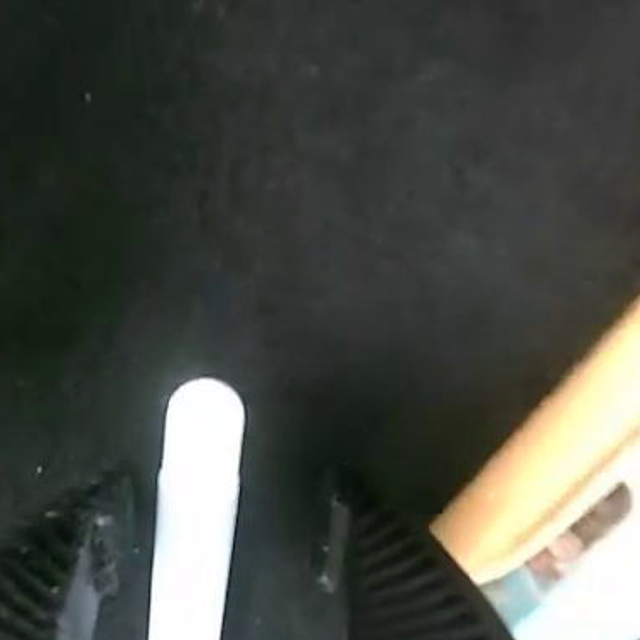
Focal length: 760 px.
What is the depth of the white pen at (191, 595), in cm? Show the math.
True span ≈ 1.3 cm
Opposite edges: (150, 591), (225, 600)
Apparent span = √((225 − 150)² + (600 − 591)²) = 76 px
Depth = focal length × true span / apparent span = 760 × 1.3 / 76 = 13.0 cm
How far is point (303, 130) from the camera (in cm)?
9.6
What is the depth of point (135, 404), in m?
0.120
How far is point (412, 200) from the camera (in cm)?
10.2
